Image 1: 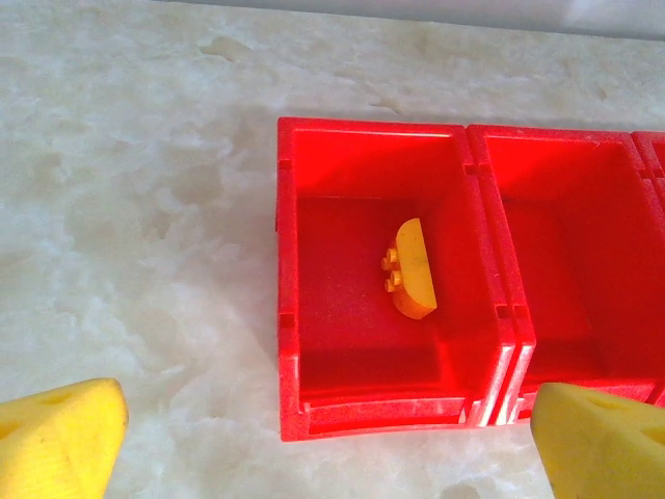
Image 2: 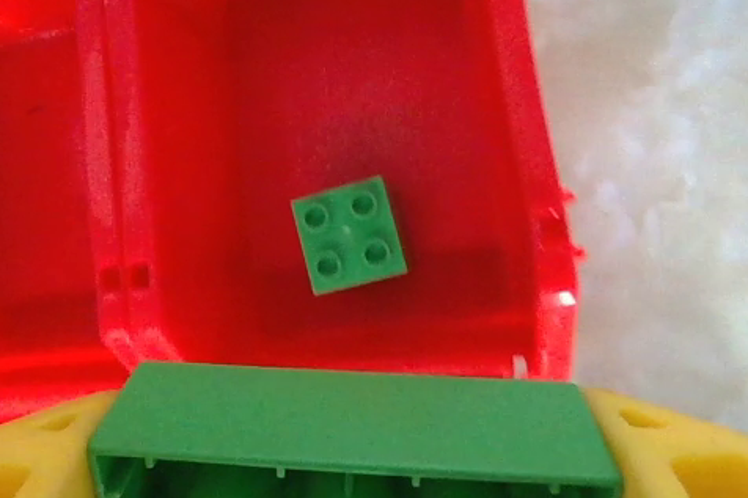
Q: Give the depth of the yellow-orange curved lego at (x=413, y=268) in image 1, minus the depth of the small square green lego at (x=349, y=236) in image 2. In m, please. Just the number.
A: 0.067
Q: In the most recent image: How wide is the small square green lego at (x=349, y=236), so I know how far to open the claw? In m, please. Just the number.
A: 0.031
